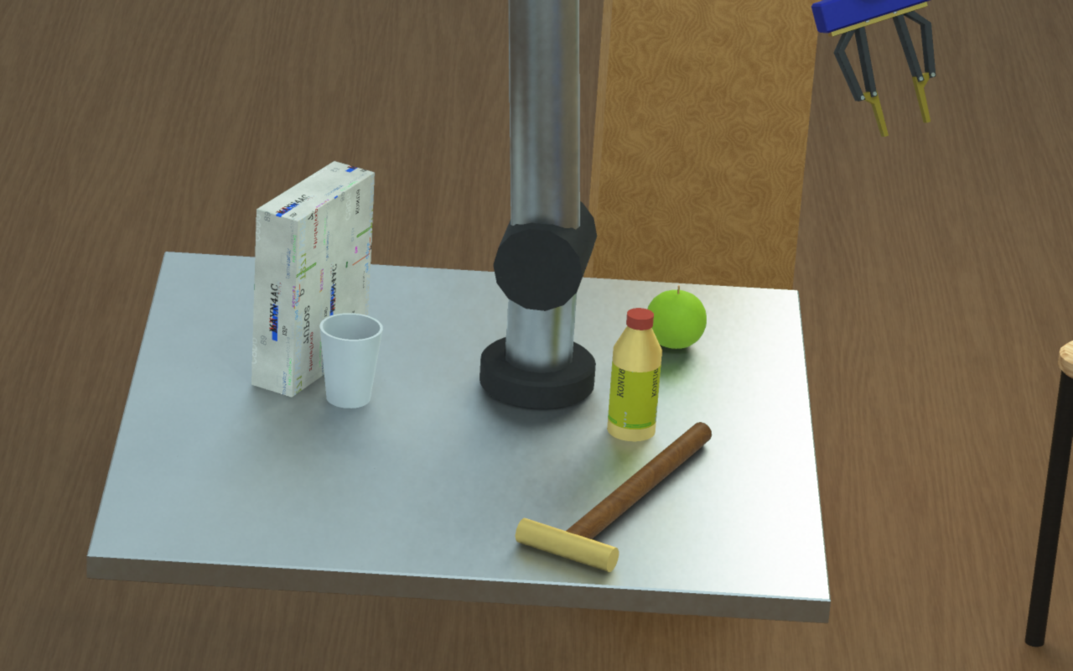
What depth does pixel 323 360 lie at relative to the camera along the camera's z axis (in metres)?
4.211

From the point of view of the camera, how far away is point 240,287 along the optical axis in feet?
14.707

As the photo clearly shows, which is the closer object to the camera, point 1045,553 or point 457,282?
point 457,282

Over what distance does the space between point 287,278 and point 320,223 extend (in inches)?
2.83

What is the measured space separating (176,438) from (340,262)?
0.290 meters

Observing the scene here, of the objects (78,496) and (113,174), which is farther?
(113,174)

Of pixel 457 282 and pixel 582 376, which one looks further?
pixel 457 282

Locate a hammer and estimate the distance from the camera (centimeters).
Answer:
(611, 507), 399.6 centimeters

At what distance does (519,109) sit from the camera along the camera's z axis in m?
4.120

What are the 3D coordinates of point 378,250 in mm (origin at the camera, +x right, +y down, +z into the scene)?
(-270, -145, 6390)

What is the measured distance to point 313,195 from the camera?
4.200m

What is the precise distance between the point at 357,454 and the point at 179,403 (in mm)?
226

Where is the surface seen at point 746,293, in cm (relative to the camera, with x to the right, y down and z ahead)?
(25.5, -5.0, 455.0)

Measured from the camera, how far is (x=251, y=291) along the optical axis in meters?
4.474

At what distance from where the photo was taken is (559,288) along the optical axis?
164.54 inches

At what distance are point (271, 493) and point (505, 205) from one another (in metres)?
2.602

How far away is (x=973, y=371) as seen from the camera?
6.107 m

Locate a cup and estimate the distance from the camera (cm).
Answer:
(349, 357), 418.0 cm

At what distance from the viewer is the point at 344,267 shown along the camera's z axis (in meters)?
4.262
